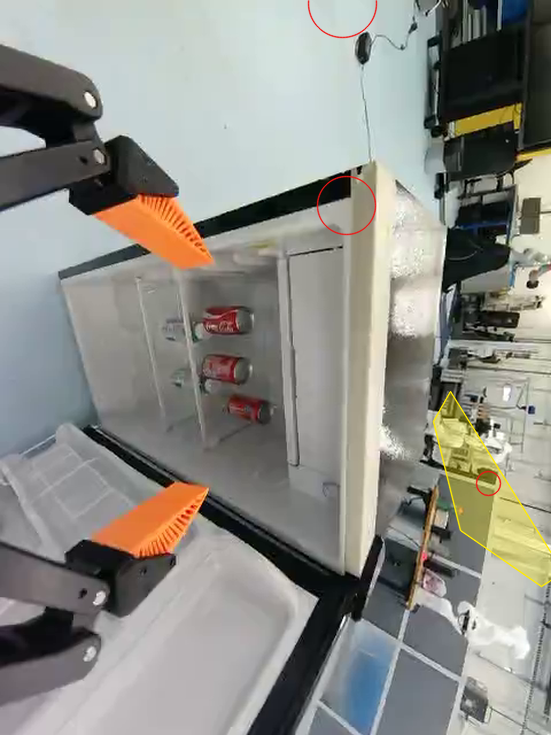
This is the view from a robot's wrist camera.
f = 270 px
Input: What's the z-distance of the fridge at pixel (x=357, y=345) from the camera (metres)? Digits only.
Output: 0.260
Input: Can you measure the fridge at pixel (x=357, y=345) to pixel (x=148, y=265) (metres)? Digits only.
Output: 0.390
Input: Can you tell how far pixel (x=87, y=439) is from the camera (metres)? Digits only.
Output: 0.632
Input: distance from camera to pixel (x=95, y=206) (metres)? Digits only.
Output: 0.114
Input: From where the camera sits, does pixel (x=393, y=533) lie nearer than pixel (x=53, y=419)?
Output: no
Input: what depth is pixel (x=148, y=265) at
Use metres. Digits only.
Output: 0.469
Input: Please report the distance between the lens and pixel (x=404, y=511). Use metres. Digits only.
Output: 3.071
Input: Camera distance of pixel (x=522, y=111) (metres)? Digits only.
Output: 2.218
